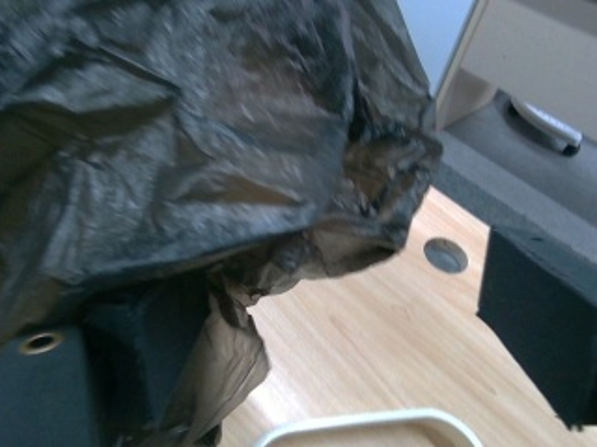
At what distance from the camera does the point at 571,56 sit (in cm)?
120.8

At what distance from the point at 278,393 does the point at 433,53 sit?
1.509 meters

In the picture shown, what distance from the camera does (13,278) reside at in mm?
76

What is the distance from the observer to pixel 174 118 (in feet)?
0.259

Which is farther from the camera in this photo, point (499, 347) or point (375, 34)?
point (499, 347)

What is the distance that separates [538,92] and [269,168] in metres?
1.547

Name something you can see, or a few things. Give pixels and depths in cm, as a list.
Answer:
- bag (148, 140): 7.8 cm

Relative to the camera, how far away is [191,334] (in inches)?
3.51

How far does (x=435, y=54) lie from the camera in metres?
1.498

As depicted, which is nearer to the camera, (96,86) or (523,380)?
(96,86)

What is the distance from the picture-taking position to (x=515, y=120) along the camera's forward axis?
1.928 m

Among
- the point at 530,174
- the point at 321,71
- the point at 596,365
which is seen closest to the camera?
the point at 596,365

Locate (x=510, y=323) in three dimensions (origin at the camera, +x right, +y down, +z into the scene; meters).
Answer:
(0.044, 0.021, 0.083)

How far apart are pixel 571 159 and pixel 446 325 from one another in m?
1.802

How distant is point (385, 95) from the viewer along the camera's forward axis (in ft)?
0.324

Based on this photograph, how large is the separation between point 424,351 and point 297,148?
1.050ft

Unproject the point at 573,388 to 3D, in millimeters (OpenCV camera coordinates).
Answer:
(46, 28, 67)

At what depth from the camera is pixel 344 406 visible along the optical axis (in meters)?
0.314
